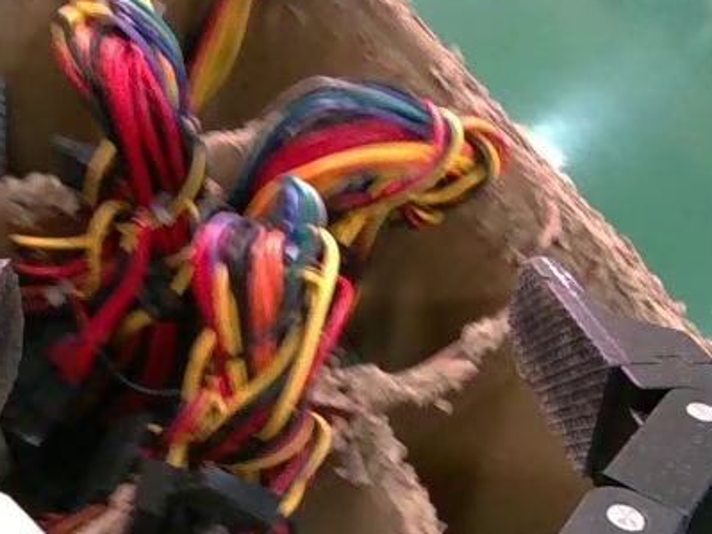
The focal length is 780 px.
Between the spot at pixel (345,147) and the spot at pixel (380,283), the one closer to the camera is the spot at pixel (345,147).
The camera sees the spot at pixel (488,229) at a depth of 271 millimetres.
The camera sees the spot at pixel (297,336) at a depth of 168 millimetres.
Looking through the camera, the spot at pixel (243,384) is about 165 millimetres away.
Measured from the camera, the farther of the spot at pixel (538,9) and the spot at pixel (88,286) is the spot at pixel (538,9).
The spot at pixel (297,336) and the spot at pixel (538,9) sit about 2547 millimetres from each other.
